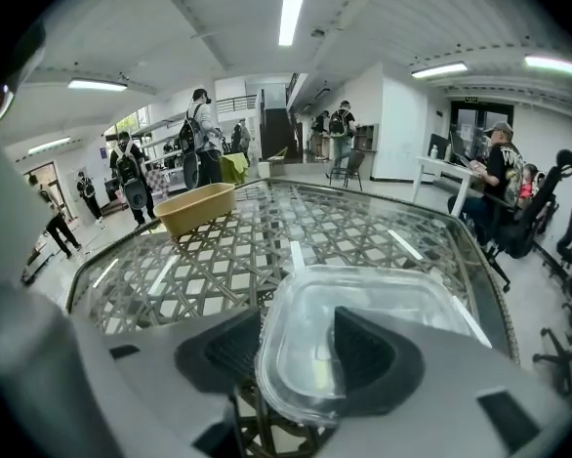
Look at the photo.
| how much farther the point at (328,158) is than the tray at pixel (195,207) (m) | 4.30 |
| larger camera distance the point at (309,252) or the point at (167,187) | point at (167,187) |
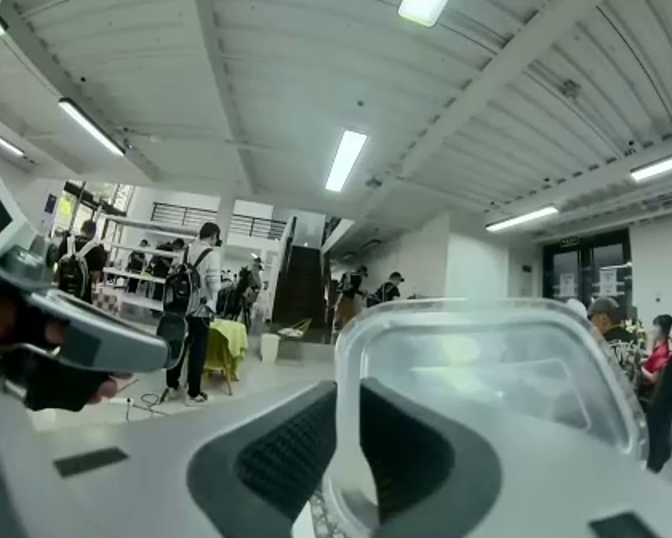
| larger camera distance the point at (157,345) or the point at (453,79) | point at (453,79) |
